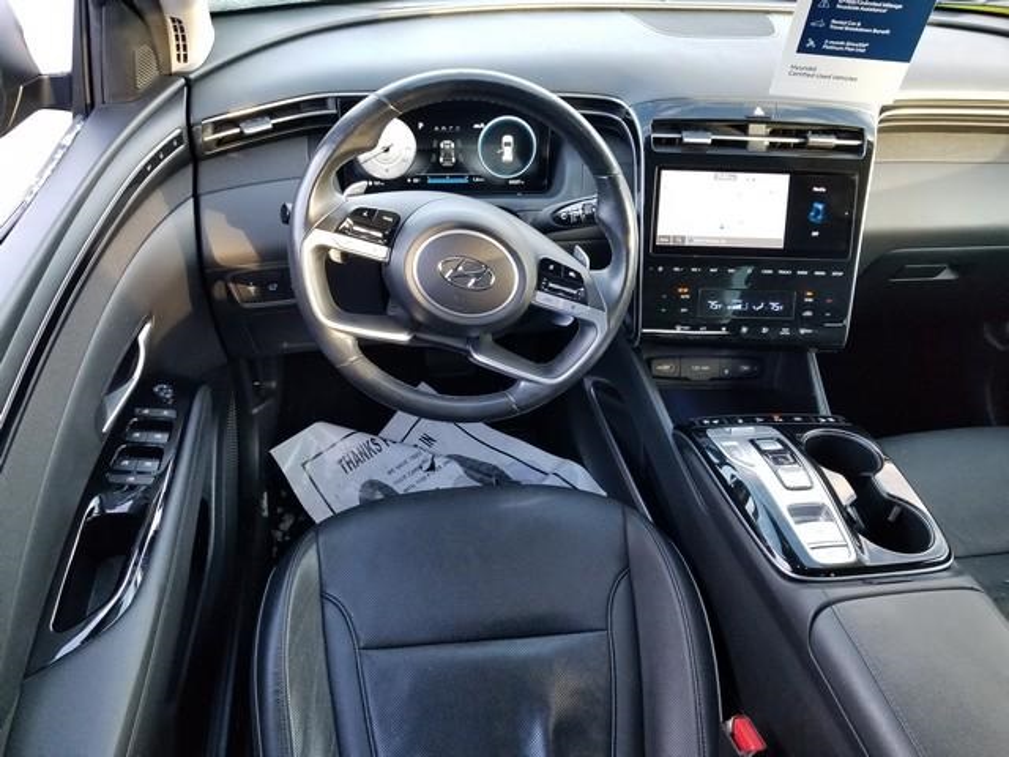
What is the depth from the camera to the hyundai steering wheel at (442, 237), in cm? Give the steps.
Edge pixels: (289, 245), (640, 245)
Real size across the view ≈ 38.2 cm
Apparent size = 640 - 289 = 351 px
Focal length ≈ 760 px
Distance from the camera = focal length * real size / apparent size = 760 * 38.2 / 351 = 82.7 cm
